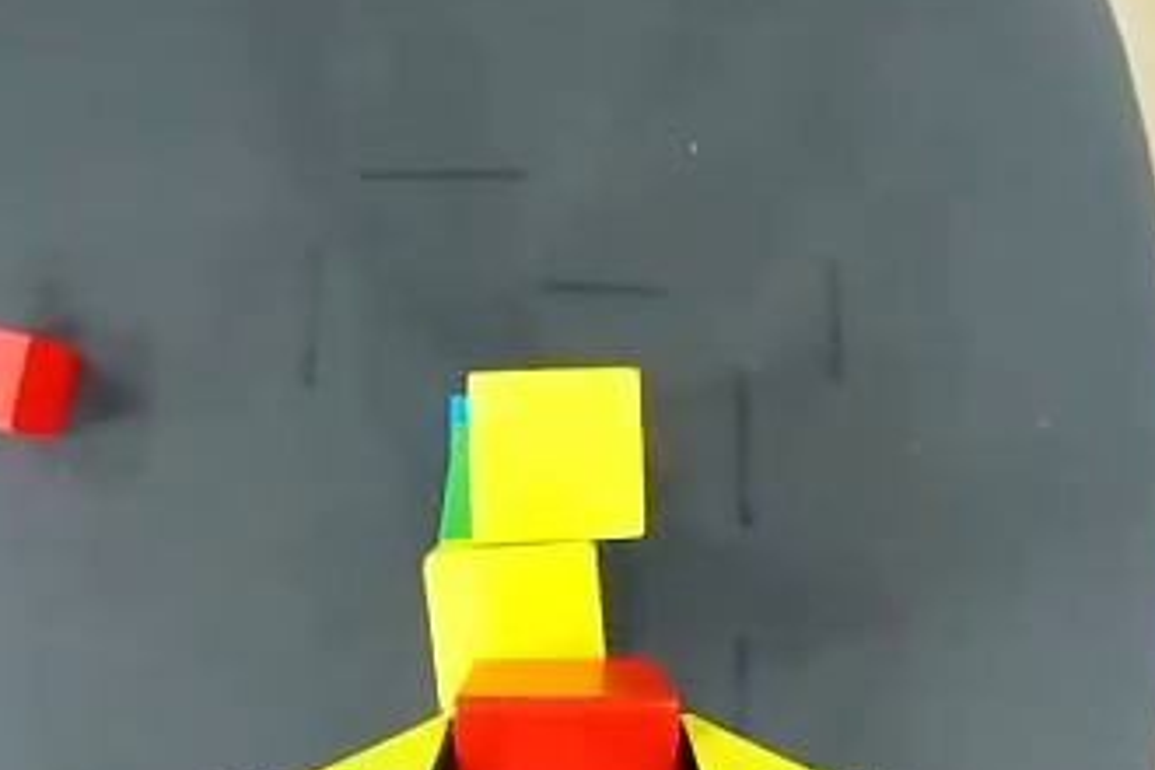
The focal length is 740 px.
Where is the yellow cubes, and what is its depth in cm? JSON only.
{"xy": [554, 453], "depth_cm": 12.7}
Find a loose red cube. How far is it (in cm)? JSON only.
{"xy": [15, 376], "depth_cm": 16.8}
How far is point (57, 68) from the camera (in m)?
0.20
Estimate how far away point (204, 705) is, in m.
0.20
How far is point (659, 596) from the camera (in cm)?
21.5
